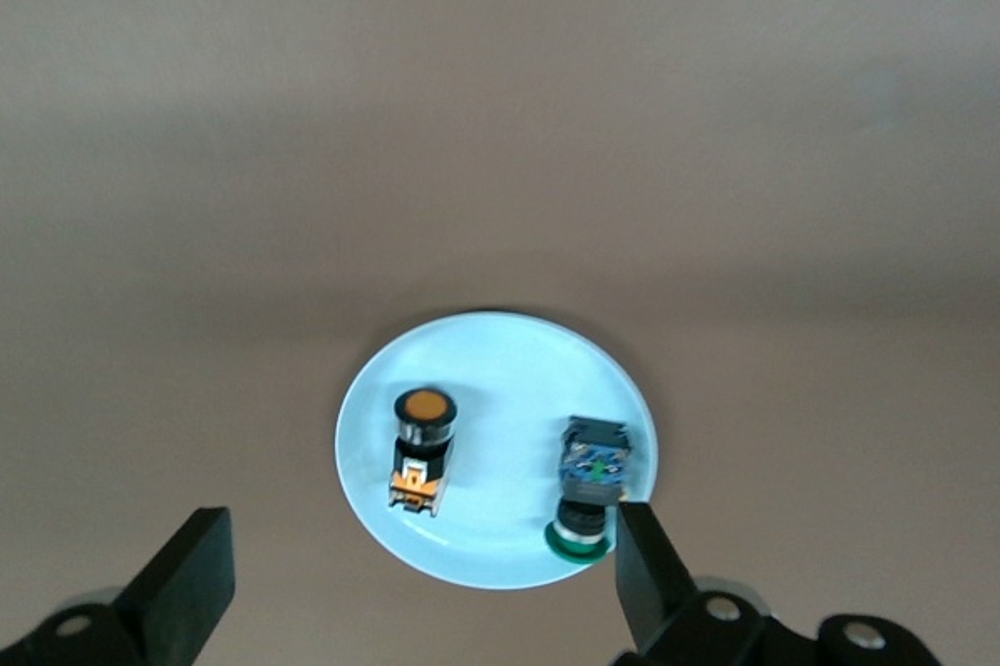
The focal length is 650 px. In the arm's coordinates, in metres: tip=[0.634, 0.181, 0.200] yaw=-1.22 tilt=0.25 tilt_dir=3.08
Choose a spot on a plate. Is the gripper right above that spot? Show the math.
Plate: at (518, 373)
Going straight down, the gripper lands at: (487, 268)
Offset right in the image ~ 0.017 m
Offset up in the image ~ -0.063 m
Image right, in the arm's axes = (cos(yaw), sin(yaw)) = (cos(-1.22), sin(-1.22)) = (0.344, -0.939)
Image up, in the arm's axes = (-sin(yaw), cos(yaw)) = (0.939, 0.344)
Move = offset right * image right + offset up * image up = 0.017 * (0.344, -0.939) + (-0.063) * (0.939, 0.344) = (-0.053, -0.038) m
Target = tip + move = (0.634, 0.181) + (-0.053, -0.038) = (0.581, 0.143) m
Distance to move = sqrt((-0.053)**2 + (-0.038)**2) = 0.065 m
Lined up (within 0.02 m)? 0.065 >= 0.02, so no
